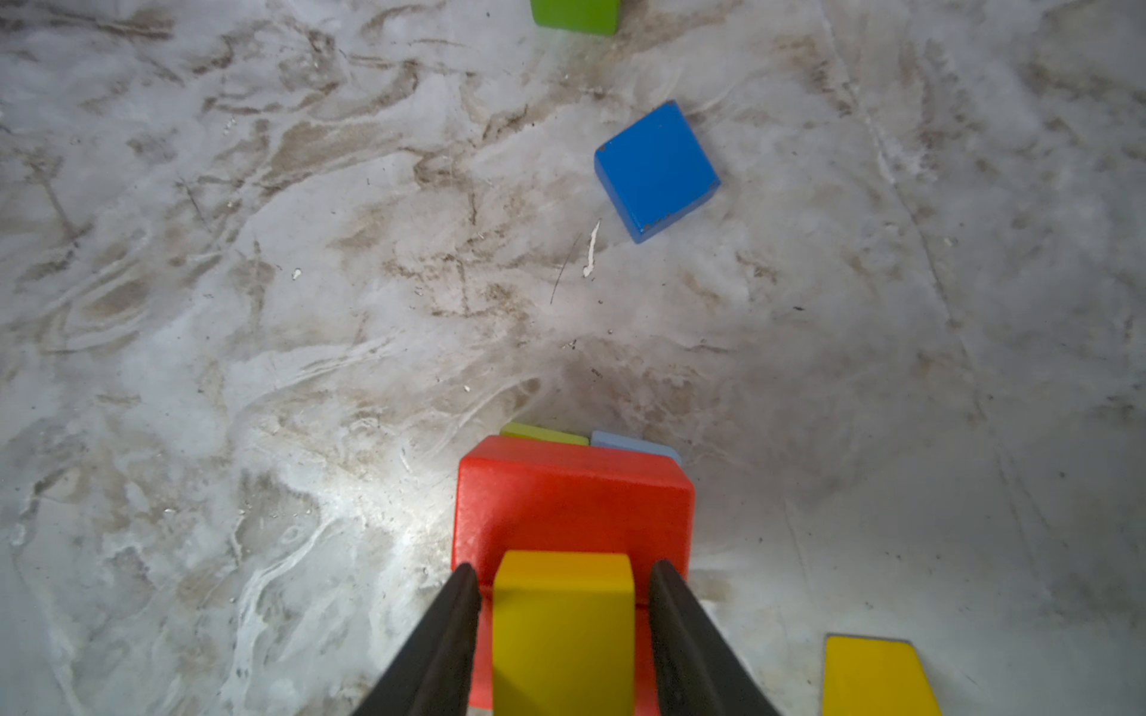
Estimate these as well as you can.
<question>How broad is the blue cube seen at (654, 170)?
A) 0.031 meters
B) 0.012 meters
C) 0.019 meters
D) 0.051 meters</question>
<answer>A)</answer>
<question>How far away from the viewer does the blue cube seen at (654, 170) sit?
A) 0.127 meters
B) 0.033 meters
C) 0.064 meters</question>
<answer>A)</answer>
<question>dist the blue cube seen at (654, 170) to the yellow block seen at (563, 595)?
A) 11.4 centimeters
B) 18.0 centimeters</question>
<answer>A)</answer>
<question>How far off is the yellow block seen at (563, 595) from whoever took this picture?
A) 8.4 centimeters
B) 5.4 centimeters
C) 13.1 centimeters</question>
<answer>A)</answer>
